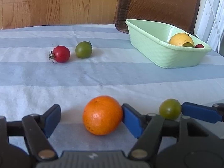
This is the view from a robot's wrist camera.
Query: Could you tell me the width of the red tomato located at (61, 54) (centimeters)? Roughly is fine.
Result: 3 cm.
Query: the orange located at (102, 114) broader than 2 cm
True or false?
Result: True.
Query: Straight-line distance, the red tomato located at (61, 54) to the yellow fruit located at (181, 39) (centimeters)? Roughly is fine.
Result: 25 cm.
